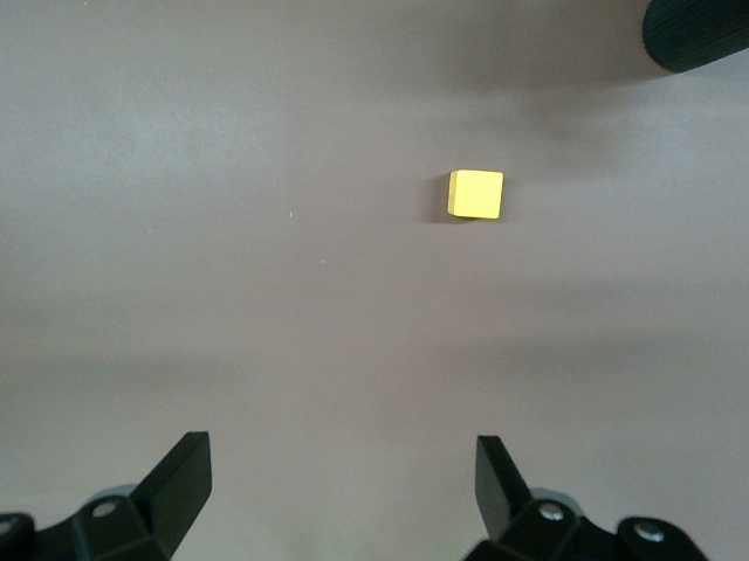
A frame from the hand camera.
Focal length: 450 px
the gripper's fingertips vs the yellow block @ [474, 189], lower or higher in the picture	lower
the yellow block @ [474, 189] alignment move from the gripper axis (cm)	right by 11.8, then up by 12.1
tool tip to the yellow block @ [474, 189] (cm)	37.8
